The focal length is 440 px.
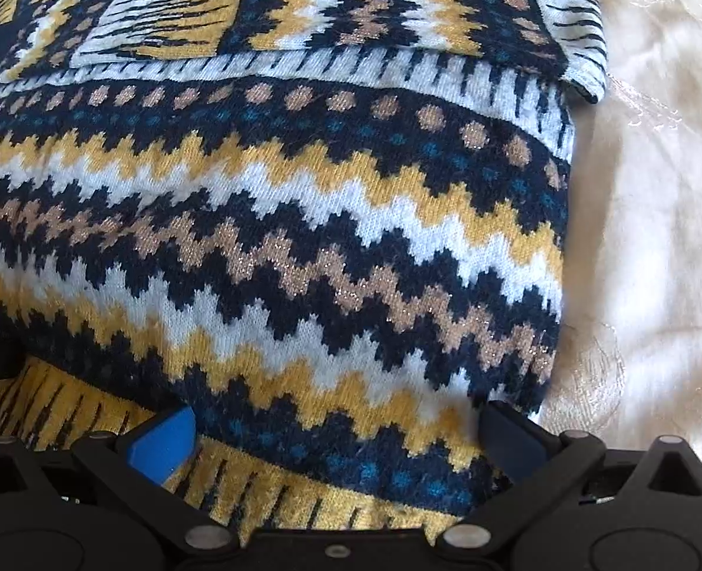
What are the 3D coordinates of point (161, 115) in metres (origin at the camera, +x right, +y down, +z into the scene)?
(-0.078, -0.072, 0.161)

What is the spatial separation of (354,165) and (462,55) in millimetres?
74

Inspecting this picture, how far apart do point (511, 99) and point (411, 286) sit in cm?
8.7

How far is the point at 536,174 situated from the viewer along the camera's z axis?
14.5 centimetres

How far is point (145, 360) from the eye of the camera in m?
0.135

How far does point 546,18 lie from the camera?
0.170 m

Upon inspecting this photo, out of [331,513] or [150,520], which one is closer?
[150,520]

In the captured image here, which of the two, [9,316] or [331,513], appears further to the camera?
[9,316]

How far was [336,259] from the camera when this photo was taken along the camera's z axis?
0.430ft

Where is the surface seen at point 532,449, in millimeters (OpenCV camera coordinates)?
(42, 37, 90)

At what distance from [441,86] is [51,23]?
0.797 ft

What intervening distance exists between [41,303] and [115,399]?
0.173ft

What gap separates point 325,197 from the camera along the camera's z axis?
13.7 centimetres

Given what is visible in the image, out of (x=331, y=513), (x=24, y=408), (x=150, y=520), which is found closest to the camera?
(x=150, y=520)

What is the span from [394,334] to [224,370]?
0.054 m

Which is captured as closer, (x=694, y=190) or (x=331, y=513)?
(x=331, y=513)

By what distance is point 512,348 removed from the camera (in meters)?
0.134

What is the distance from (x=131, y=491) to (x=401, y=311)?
0.293ft

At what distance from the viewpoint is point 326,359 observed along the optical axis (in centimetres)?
12.8

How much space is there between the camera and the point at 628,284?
0.451 feet

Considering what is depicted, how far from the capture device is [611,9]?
0.181m

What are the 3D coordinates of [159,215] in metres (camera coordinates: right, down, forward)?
(-0.066, -0.024, 0.140)

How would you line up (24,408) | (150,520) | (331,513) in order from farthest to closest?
1. (24,408)
2. (331,513)
3. (150,520)
